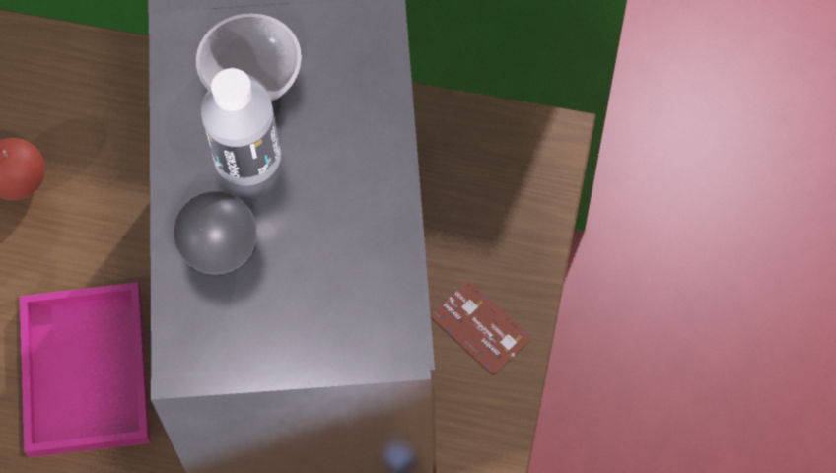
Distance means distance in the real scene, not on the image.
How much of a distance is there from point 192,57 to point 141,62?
0.341 metres

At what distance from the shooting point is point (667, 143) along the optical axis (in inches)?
106.74

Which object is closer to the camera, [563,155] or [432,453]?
[432,453]

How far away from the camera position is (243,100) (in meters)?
1.293

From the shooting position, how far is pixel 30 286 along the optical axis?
65.51 inches

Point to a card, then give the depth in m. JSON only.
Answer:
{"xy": [481, 327], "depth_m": 1.639}

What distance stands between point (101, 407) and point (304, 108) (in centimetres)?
38.8

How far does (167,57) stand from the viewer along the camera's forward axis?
1.442m

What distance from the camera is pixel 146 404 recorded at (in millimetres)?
1600

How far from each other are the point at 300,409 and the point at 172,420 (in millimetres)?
104

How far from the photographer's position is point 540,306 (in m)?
1.648

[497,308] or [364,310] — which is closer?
[364,310]

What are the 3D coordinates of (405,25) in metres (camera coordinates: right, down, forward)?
(-0.011, -0.182, 1.452)

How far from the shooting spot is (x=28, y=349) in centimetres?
161.7

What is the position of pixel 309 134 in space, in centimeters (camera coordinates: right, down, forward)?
(-9.1, -8.5, 141.0)

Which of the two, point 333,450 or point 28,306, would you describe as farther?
point 28,306

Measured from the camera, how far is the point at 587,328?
2.582 meters

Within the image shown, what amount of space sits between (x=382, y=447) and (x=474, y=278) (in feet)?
0.829

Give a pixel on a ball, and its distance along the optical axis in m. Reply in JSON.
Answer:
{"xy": [215, 233], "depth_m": 1.305}
